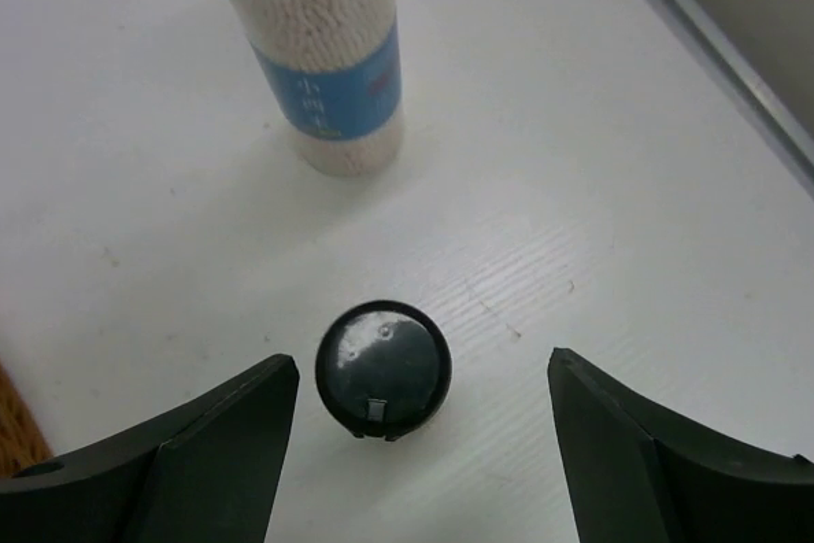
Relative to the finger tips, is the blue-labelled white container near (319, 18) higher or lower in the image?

Higher.

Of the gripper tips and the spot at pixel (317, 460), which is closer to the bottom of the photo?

The spot at pixel (317, 460).

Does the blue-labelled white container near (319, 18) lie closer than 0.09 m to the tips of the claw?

No.

